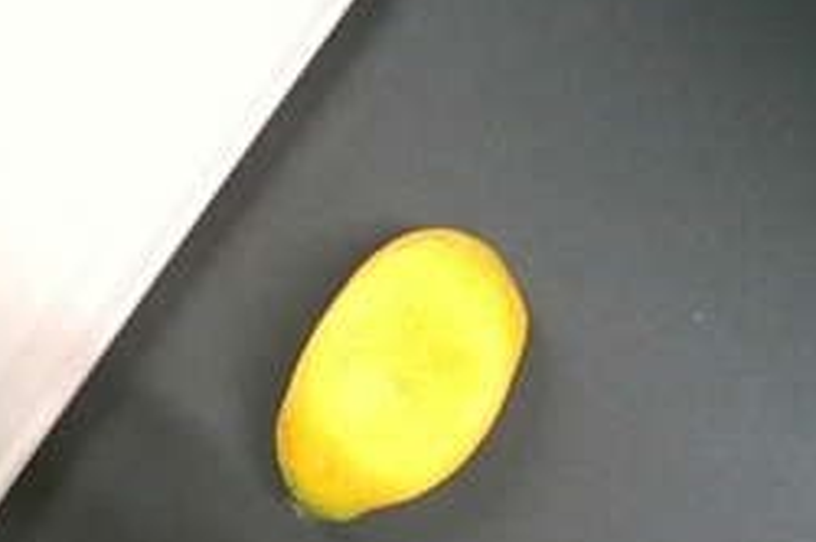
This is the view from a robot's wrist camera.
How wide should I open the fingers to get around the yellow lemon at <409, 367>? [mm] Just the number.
53
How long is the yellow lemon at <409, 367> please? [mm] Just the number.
84
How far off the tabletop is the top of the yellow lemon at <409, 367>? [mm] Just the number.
41
